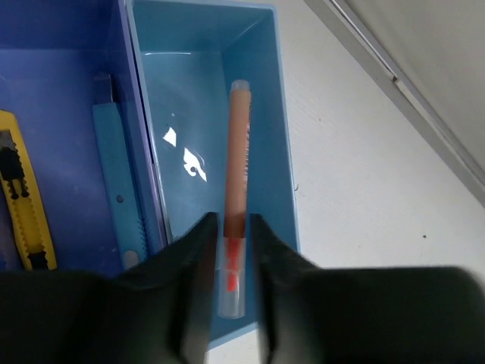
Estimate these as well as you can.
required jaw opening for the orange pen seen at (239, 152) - 0.4 in
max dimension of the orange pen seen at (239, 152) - 4.5 in
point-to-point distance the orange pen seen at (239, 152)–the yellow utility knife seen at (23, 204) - 4.7 in
